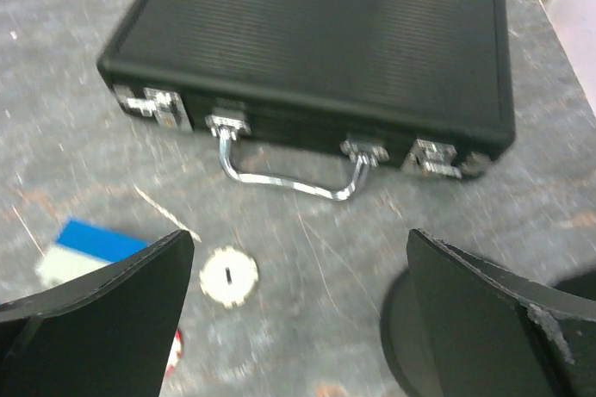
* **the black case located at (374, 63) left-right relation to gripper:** right
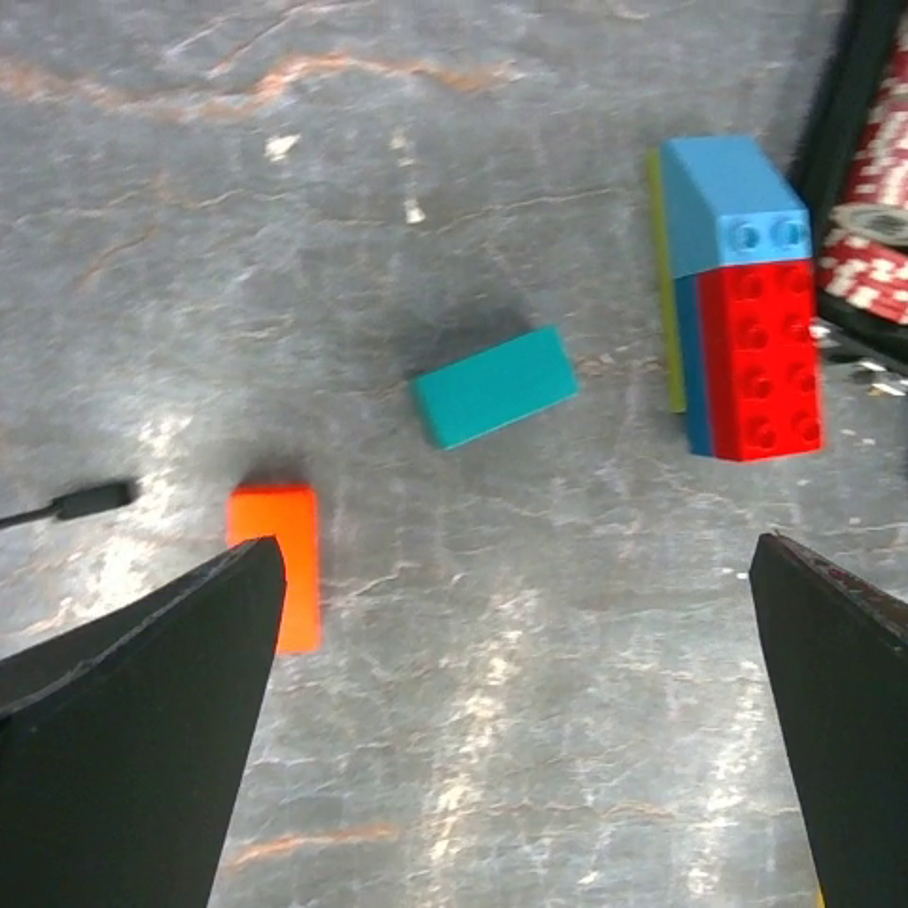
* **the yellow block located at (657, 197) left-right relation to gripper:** right
